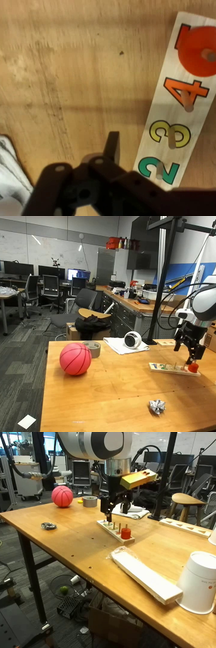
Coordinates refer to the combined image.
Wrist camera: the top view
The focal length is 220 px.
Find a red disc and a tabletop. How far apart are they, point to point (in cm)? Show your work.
Red disc: pixel (197, 51), depth ≈ 18.3 cm
Tabletop: pixel (88, 86), depth ≈ 22.6 cm
Gap across the image ≈ 10.3 cm
Depth gap = 22.6 − 18.3 = 4.3 cm
Total distance = √(gap across the image² + depth gap²) = √(10.3² + 4.3²) = 11.2 cm
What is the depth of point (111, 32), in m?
0.20
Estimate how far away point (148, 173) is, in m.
0.25
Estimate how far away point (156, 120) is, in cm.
22.8
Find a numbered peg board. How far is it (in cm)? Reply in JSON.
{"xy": [178, 117], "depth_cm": 22.3}
